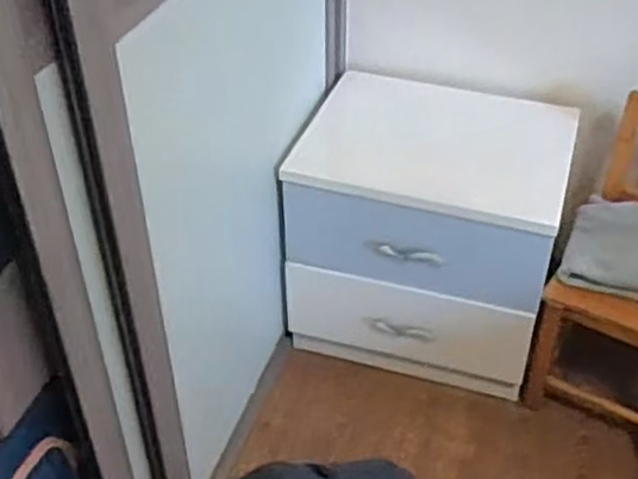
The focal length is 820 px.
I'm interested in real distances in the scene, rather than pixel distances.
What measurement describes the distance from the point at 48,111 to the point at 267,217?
2.652 feet

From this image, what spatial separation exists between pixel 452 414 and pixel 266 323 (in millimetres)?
436

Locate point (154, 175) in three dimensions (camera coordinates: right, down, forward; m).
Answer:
(-0.295, -0.115, 1.495)

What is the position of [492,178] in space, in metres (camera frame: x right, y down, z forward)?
(0.362, -0.128, 1.697)

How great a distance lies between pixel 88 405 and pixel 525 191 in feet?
3.24

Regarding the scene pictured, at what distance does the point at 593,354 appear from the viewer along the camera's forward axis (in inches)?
67.31

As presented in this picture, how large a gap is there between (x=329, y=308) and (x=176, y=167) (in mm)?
400

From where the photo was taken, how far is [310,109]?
5.507 feet

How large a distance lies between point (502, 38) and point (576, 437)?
0.80 meters

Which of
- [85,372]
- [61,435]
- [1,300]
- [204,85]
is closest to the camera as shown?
[1,300]

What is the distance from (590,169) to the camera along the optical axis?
5.480ft

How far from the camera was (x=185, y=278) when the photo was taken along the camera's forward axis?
156.1cm

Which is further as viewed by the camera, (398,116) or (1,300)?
(398,116)

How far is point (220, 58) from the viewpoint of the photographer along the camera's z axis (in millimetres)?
1511

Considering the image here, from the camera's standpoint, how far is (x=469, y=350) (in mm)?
1540

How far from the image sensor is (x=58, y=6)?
792 millimetres

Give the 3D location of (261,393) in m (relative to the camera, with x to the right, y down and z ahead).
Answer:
(-0.115, 0.309, 1.660)

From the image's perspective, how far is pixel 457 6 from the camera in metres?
1.60

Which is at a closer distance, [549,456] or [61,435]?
[61,435]

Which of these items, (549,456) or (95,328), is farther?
(549,456)

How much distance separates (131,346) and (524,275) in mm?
694

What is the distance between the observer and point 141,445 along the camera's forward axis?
1.21 meters

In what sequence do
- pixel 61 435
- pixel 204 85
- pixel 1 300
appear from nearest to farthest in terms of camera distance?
pixel 1 300
pixel 61 435
pixel 204 85
